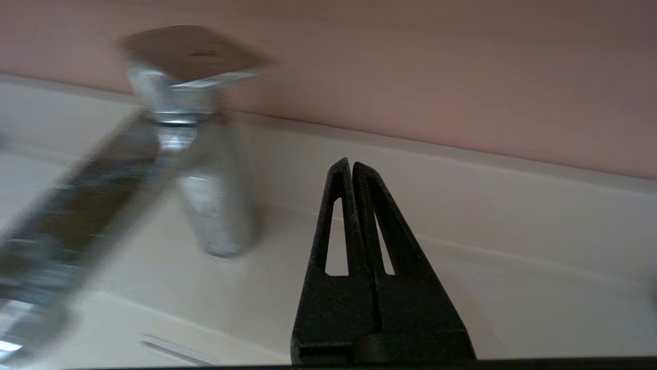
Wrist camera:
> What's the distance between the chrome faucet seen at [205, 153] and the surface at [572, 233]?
0.240 m
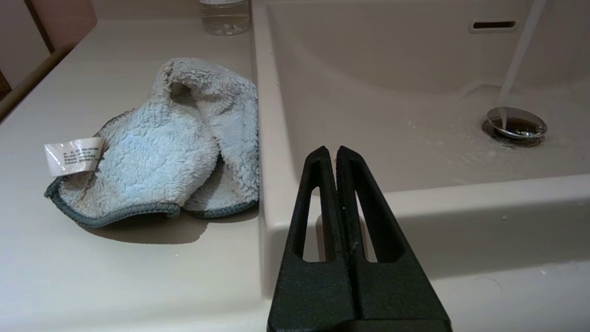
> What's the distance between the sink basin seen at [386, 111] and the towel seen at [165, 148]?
0.290 m
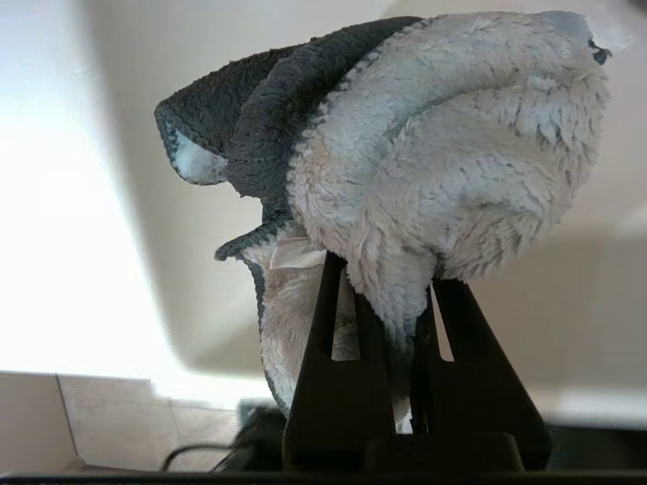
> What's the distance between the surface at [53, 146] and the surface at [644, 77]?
0.380 m
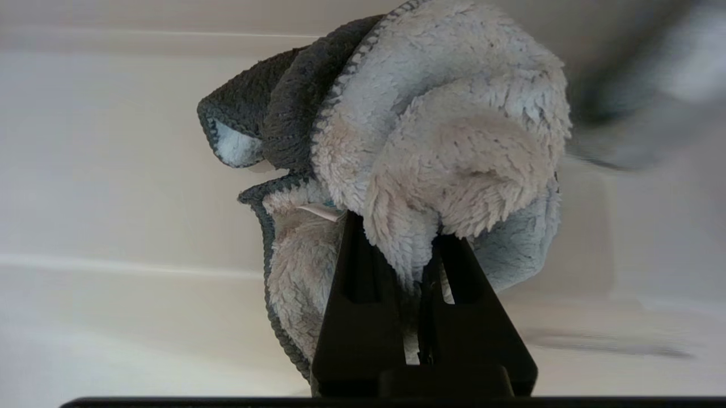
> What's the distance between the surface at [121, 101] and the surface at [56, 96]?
0.034 m
